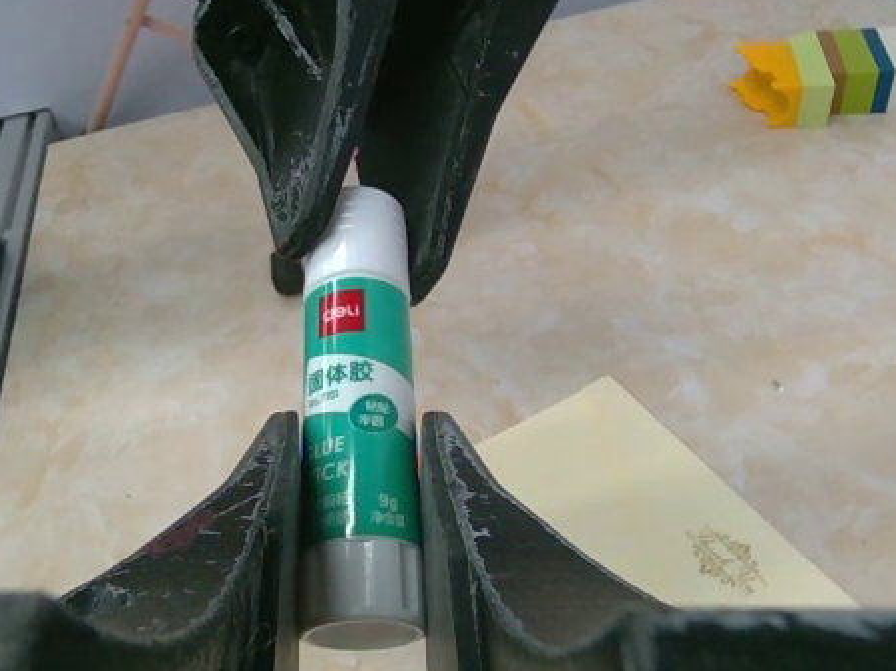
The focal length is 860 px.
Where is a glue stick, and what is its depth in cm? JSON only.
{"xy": [361, 518], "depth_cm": 12.6}
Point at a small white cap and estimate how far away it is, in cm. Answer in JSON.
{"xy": [361, 247], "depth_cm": 15.5}
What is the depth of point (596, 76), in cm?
67.1
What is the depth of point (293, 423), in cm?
13.7
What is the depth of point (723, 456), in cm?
38.8
